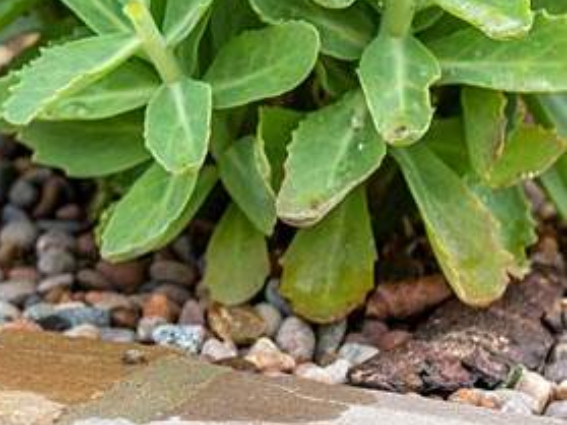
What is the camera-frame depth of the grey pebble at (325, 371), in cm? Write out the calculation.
Opposite edges: (294, 375), (348, 369)
Real size parallel to the image plane ≈ 2.2 cm
Size in pixels = √((348 − 294)² + (375 − 369)²) = 54 px
Focal length ≈ 4290 px
Distance from the camera = focal length × real size ÷ size in pixels = 4290 × 2.2 ÷ 54 = 174.8 cm
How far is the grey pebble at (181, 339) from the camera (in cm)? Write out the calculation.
Opposite edges: (151, 332), (205, 342)
Real size parallel to the image plane ≈ 2.3 cm
Size in pixels = √((205 − 151)² + (342 − 332)²) = 55 px
Distance from the camera = focal length × real size ÷ size in pixels = 4290 × 2.3 ÷ 55 = 179.4 cm
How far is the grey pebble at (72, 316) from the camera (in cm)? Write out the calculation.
Opposite edges: (26, 317), (109, 317)
Real size parallel to the image plane ≈ 3.5 cm
Size in pixels = 109 − 26 = 83 px
Distance from the camera = focal length × real size ÷ size in pixels = 4290 × 3.5 ÷ 83 = 180.9 cm
